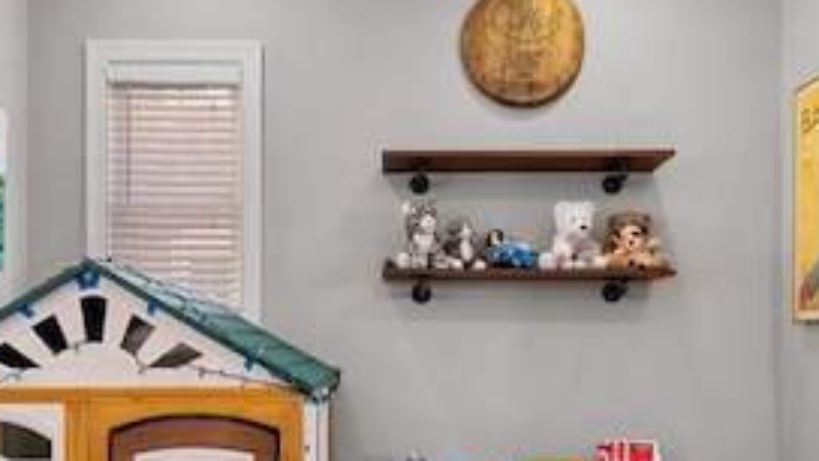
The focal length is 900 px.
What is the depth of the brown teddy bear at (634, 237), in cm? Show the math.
Endpoints: (605, 253), (667, 253)
Actual size ≈ 25.1 cm
Apparent size = 667 - 605 = 62 px
Depth = focal length * actual size / apparent size = 900 * 25.1 / 62 = 364.4 cm
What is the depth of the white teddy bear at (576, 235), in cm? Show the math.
Endpoints: (572, 200), (572, 269)
Actual size ≈ 28.3 cm
Apparent size = 269 - 200 = 69 px
Depth = focal length * actual size / apparent size = 900 * 28.3 / 69 = 369.1 cm
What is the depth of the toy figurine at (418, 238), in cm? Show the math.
Endpoints: (418, 199), (418, 269)
Actual size ≈ 28.7 cm
Apparent size = 269 - 199 = 70 px
Depth = focal length * actual size / apparent size = 900 * 28.7 / 70 = 369.0 cm
